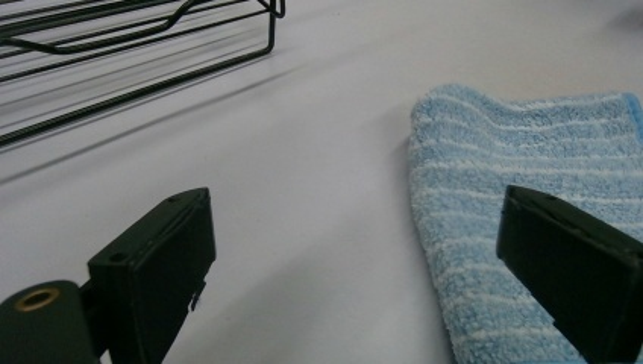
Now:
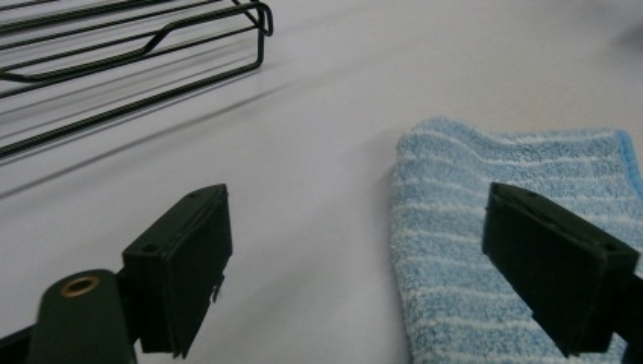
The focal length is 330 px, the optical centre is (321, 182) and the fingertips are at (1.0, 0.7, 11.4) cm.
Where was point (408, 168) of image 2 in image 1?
[425, 130]
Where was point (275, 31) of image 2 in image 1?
[286, 14]
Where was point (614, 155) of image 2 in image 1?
[624, 116]
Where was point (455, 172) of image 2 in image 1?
[470, 134]
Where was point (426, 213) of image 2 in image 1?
[446, 171]
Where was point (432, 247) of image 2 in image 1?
[454, 203]
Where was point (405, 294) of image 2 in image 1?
[431, 250]
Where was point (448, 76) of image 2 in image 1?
[453, 55]
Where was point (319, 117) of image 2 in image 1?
[332, 95]
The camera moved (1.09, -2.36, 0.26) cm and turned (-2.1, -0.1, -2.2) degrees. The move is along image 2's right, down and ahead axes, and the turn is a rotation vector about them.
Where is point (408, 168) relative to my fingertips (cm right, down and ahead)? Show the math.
In image 1: (425, 130)
Lens distortion: small
Without the rotation = (425, 130) rotated by (2.1, 0.1, 2.2) degrees = (428, 122)
Shift in y = 122 - 168 = -46 px
Pixels from centre = 122 - 182 = -60 px
Depth = (focal length · move down - pixels from centre · move ahead) / shift = (330 · (-2.36) - (-60) · 0.26) / (-46) = (-778.8 - (-15.6)) / (-46) = -763.2 / (-46) = 16.6 cm
Right of the camera = (x - centre x) · depth / focal length = (408 - 321) · 16.6 / 330 = 4.4 cm
Down from the camera = (y - centre y) · depth / focal length = (168 - 182) · 16.6 / 330 = -0.7 cm
From the fingertips = (right, down, depth) - fingertips = (4.4, -0.7, 16.6) - (1.0, 0.7, 11.4) = (3.4, -1.4, 5.2) cm
Between the fingers? no
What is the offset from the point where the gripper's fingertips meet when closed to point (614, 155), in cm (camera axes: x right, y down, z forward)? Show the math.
In image 1: (624, 116)
Lens distortion: small
Without the rotation = (624, 116) rotated by (2.1, 0.1, 2.2) degrees = (630, 115)
Shift in y = 115 - 155 = -40 px
Pixels from centre = 115 - 182 = -67 px
Depth = (focal length · move down - pixels from centre · move ahead) / shift = (330 · (-2.36) - (-67) · 0.26) / (-40) = (-778.8 - (-17.42)) / (-40) = -761.38 / (-40) = 19.0 cm
Right of the camera = (x - centre x) · depth / focal length = (614 - 321) · 19.0 / 330 = 16.9 cm
Down from the camera = (y - centre y) · depth / focal length = (155 - 182) · 19.0 / 330 = -1.6 cm
From the fingertips = (right, down, depth) - fingertips = (16.9, -1.6, 19.0) - (1.0, 0.7, 11.4) = (15.9, -2.3, 7.6) cm
Between the fingers? no
